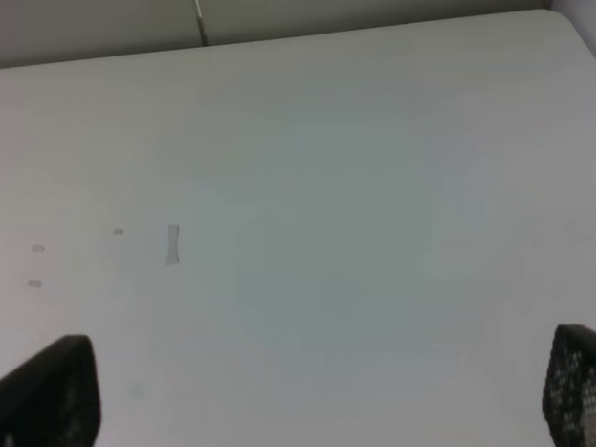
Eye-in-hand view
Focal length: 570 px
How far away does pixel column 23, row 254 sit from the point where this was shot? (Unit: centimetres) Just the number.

45.0

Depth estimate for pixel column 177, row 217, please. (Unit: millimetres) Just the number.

460

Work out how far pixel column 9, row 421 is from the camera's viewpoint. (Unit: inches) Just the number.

3.4

